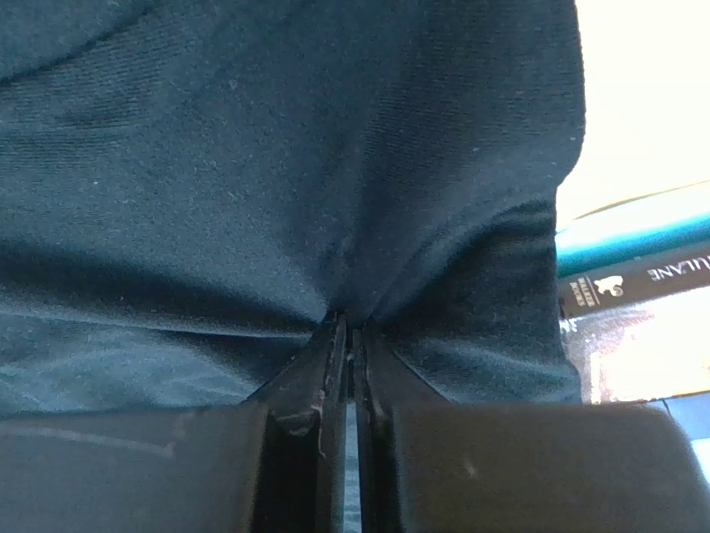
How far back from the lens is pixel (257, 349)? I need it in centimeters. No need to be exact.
14

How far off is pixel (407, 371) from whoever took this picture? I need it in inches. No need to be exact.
4

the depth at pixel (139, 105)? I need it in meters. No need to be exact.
0.09

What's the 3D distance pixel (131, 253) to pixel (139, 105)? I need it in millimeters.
40

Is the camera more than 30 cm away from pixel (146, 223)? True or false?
false

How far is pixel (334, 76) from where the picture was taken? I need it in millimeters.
90

